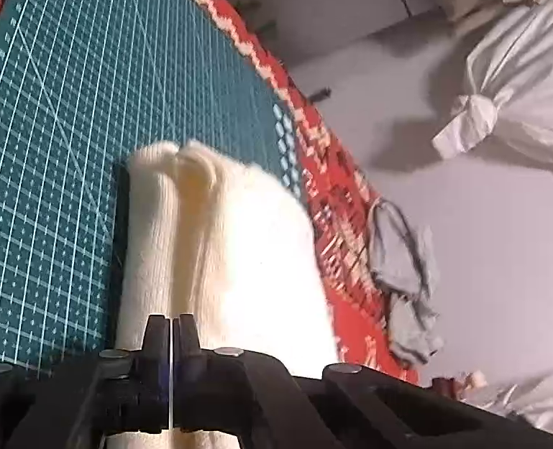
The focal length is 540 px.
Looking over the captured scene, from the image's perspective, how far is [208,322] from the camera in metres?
0.18

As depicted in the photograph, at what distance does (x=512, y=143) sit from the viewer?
1.47 meters

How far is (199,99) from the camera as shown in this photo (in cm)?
33.1

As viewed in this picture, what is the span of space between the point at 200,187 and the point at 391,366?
1.413ft

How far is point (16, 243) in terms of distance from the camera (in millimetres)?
167

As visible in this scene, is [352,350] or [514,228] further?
[514,228]

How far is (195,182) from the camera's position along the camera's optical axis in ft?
0.69

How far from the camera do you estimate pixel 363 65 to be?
1.88m

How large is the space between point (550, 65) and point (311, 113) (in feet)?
3.88

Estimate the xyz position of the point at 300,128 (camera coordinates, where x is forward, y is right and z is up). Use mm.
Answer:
(521, 24, 94)

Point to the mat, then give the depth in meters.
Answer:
(90,77), 0.231 meters

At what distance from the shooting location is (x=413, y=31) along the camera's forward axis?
182.7 cm

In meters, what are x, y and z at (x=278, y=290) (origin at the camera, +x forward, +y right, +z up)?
(0.222, 0.001, -0.027)

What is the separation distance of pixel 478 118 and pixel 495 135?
0.288ft

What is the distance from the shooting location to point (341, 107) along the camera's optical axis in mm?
1865

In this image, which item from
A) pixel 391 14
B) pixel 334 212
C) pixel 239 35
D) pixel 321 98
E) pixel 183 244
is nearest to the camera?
pixel 183 244

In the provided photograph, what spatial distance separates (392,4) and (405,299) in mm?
1392

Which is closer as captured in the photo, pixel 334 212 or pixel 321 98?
pixel 334 212
